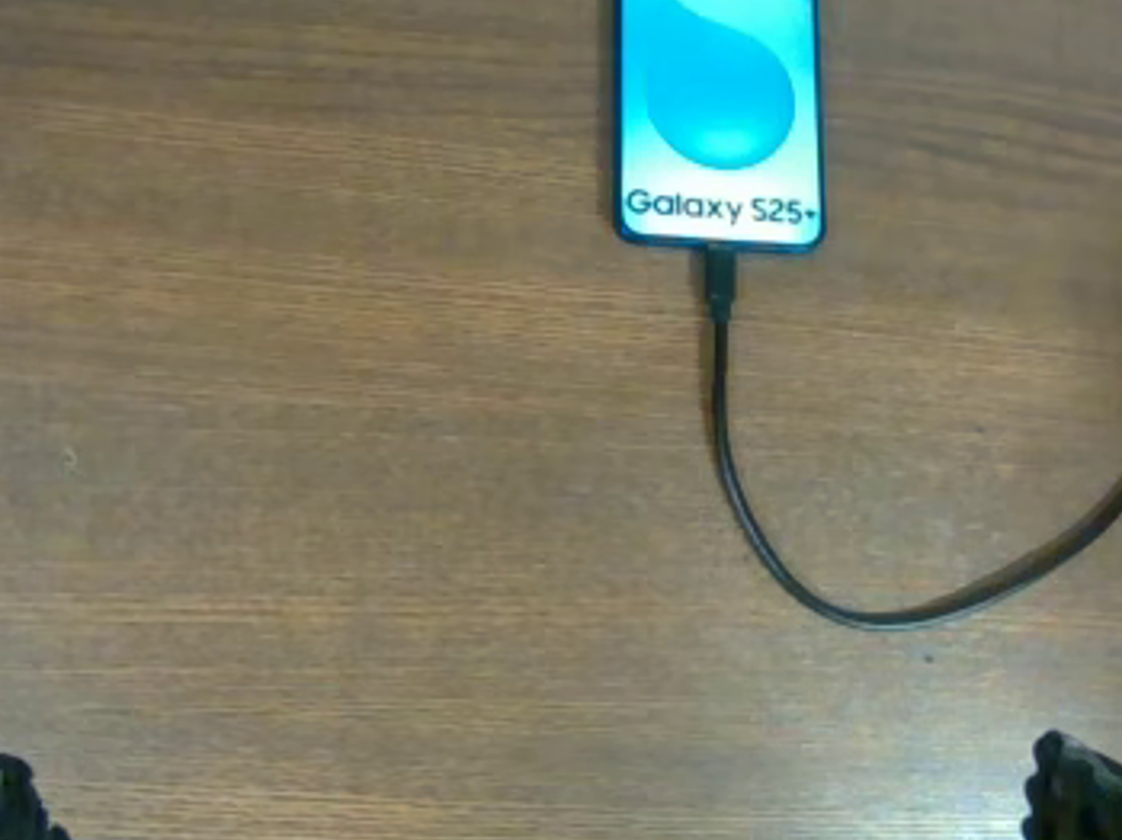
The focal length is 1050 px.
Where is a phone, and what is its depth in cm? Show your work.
Pixel: (719, 65)
Edges: (620, 57), (819, 57)
Span in pixels = 819 - 620 = 199 px
Actual span ≈ 7.4 cm
Depth = focal length * actual span / span in pixels = 1050 * 7.4 / 199 = 39.0 cm
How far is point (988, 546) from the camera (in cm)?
37.0
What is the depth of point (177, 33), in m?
0.354
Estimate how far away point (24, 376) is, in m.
0.328
